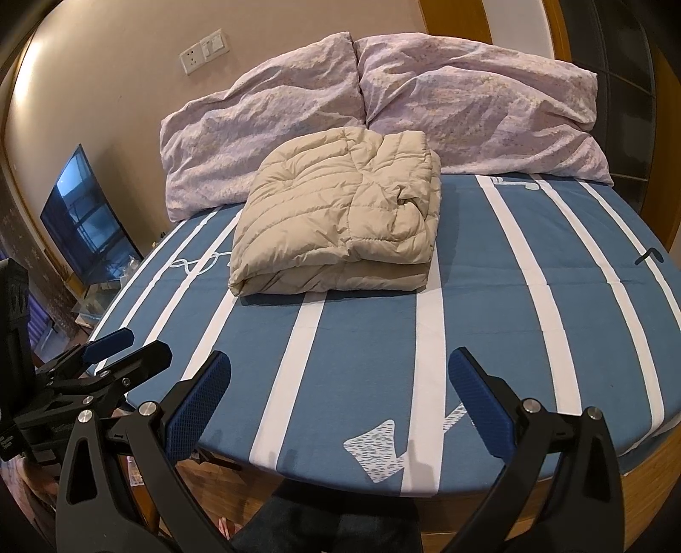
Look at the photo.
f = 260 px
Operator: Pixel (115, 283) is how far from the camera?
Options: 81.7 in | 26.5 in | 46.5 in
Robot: 46.5 in
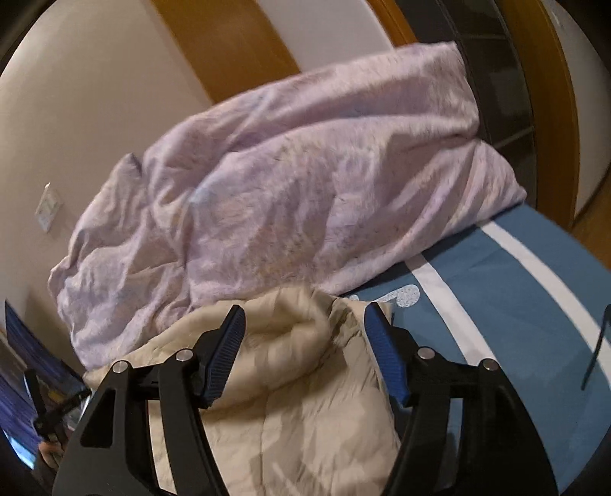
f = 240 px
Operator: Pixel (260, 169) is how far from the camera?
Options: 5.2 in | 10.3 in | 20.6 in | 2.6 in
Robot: 10.3 in
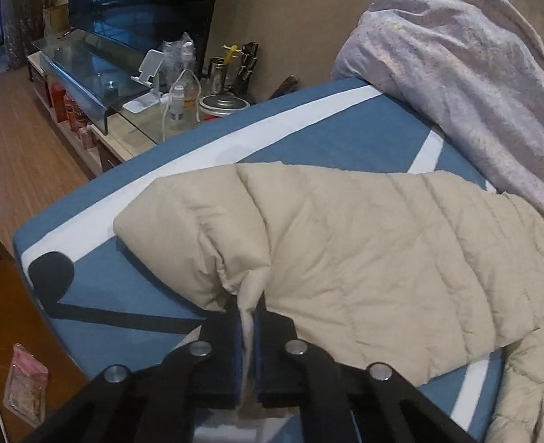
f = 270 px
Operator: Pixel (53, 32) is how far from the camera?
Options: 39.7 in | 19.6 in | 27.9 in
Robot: 39.7 in
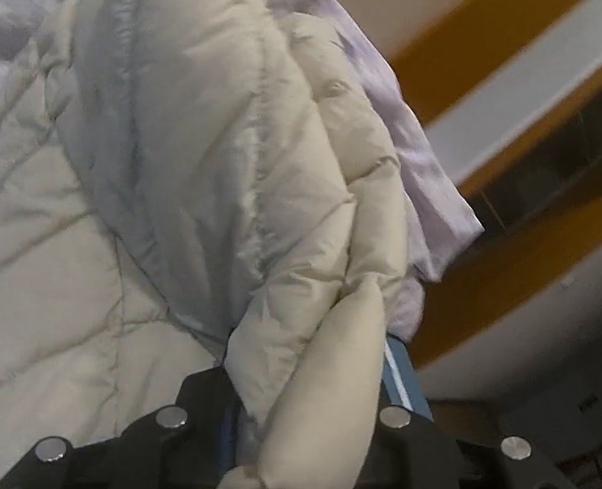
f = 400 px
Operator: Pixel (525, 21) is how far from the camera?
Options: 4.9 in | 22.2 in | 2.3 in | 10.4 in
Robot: 22.2 in
